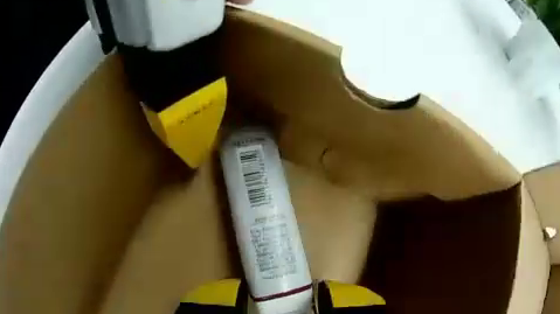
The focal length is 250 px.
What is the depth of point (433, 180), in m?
0.092
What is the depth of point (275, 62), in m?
0.081
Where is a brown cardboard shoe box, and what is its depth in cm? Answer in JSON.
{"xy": [414, 213], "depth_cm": 12.6}
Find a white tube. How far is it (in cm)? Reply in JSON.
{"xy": [271, 251], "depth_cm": 10.8}
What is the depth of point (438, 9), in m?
0.272
